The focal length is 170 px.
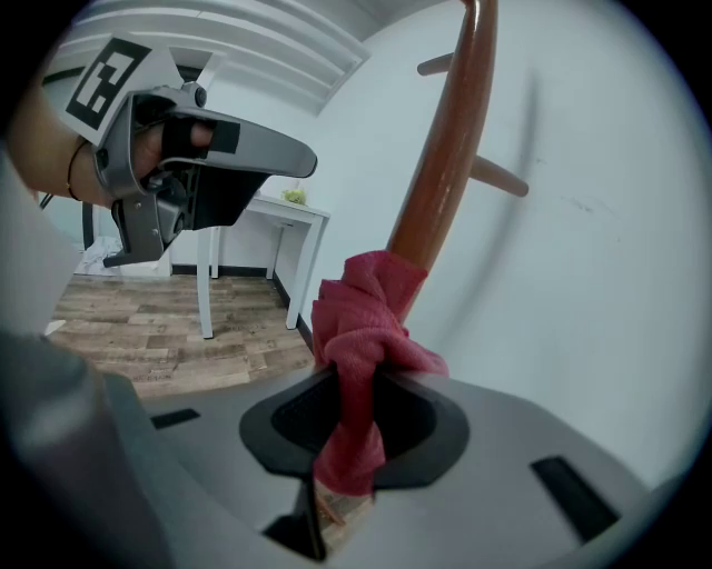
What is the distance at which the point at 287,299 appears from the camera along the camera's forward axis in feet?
3.576

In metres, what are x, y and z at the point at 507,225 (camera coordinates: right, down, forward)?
(0.323, -0.121, 0.279)

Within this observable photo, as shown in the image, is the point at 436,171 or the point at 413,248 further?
the point at 413,248

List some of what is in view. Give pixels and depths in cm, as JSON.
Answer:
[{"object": "pole", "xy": [445, 168], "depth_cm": 7.8}, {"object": "white table", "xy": [307, 269], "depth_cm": 85.6}, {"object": "cloth", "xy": [362, 335], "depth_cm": 9.5}]

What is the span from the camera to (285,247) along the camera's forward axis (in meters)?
1.151

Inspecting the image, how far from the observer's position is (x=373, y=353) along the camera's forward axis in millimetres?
93

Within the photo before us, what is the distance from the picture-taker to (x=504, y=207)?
280 millimetres

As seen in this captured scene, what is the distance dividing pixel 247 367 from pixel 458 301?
823 millimetres

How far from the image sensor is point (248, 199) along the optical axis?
0.378 feet

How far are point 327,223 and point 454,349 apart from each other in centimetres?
71.5

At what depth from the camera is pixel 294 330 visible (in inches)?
36.37

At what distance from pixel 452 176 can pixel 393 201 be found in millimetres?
479

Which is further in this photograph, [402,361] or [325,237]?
[325,237]

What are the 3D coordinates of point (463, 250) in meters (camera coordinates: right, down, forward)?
(0.254, -0.074, 0.362)

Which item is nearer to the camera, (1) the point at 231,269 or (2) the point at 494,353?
(2) the point at 494,353

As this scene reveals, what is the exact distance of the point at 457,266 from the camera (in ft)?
1.225

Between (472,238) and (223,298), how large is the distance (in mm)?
1274

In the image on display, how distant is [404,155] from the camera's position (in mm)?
467
